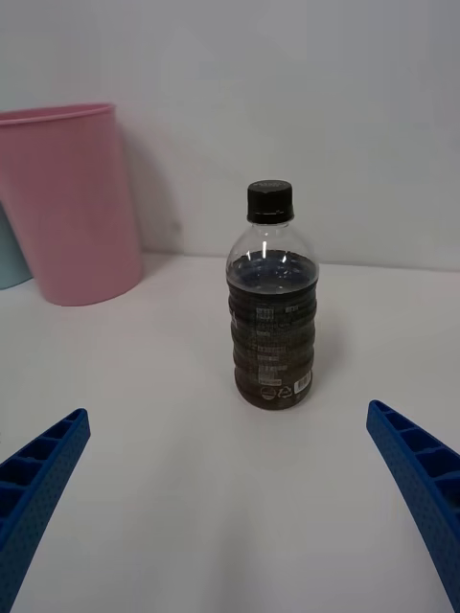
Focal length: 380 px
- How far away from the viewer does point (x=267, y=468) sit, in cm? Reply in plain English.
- From where the picture was taken, point (x=267, y=468) is about 27.6 centimeters away.
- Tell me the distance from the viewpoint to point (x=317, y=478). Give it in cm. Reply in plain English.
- The distance from the camera to point (x=317, y=478) is 26.7 centimeters.
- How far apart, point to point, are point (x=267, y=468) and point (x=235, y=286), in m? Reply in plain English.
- The real-world distance between point (x=267, y=468) and point (x=235, y=286) is approximately 0.136 meters.
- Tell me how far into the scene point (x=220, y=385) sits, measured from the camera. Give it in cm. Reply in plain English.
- Relative to the camera, point (x=220, y=385) sits at a depth of 35.2 centimeters.
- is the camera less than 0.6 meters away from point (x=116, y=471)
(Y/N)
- Y.
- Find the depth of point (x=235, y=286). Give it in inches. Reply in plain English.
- In camera coordinates, point (x=235, y=286) has a depth of 10.6 inches.
